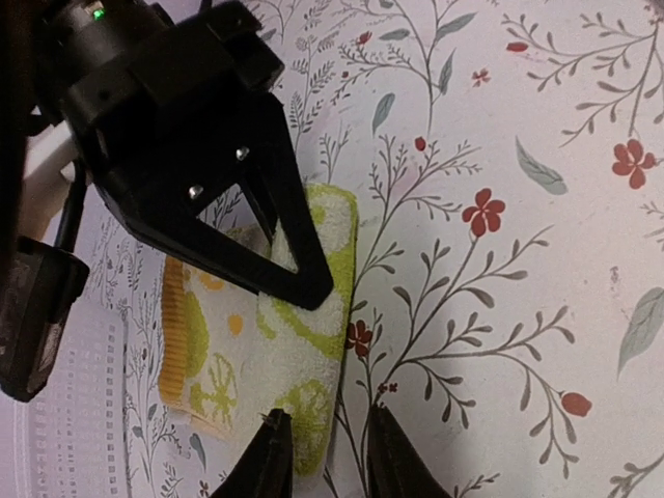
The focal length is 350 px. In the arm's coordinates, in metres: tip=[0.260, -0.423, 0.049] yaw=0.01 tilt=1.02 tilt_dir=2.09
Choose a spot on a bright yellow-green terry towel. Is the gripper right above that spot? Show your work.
Bright yellow-green terry towel: at (213, 381)
Going straight down, the gripper lands at: (400, 411)
Gap right in the image: about -0.110 m
Gap up in the image: about 0.011 m
Image right, in the arm's axes = (cos(yaw), sin(yaw)) = (cos(0.01), sin(0.01)) = (1.000, 0.010)
Image up, in the arm's axes = (-sin(yaw), cos(yaw)) = (-0.010, 1.000)
Move = gap right * image right + gap up * image up = -0.110 * (1.000, 0.010) + 0.011 * (-0.010, 1.000) = (-0.110, 0.010) m
Goal = tip + move = (0.260, -0.423) + (-0.110, 0.010) = (0.150, -0.413) m
Distance to move = sqrt((-0.110)^2 + 0.010^2) = 0.110 m
Lined up (within 0.02 m)? 0.110 >= 0.02, so no
